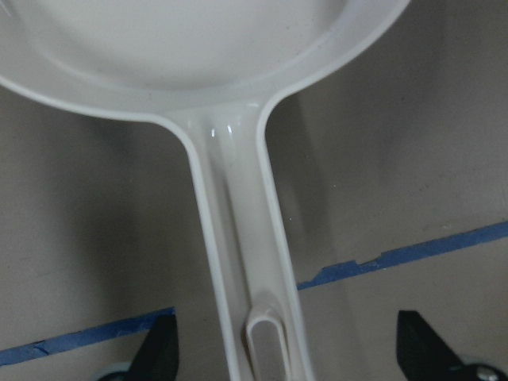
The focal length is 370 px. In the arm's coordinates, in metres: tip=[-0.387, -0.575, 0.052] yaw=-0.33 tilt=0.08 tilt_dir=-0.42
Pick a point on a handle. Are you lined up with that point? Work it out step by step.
Handle: pixel (223, 136)
Spot straight below the gripper: (284, 323)
Offset right in the picture ≈ -0.023 m
Offset up in the picture ≈ 0.081 m
Picture right, in the arm's axes = (cos(yaw), sin(yaw)) = (cos(-0.33), sin(-0.33)) = (0.946, -0.324)
Picture up, in the arm's axes = (-sin(yaw), cos(yaw)) = (0.324, 0.946)
Move = offset right * picture right + offset up * picture up = -0.023 * (0.946, -0.324) + 0.081 * (0.324, 0.946) = (0.004, 0.084) m
New position = tip + move = (-0.387, -0.575) + (0.004, 0.084) = (-0.383, -0.491) m
Length of the move = sqrt(0.004^2 + 0.084^2) = 0.084 m
Lined up (within 0.02 m)? 0.084 >= 0.02, so no
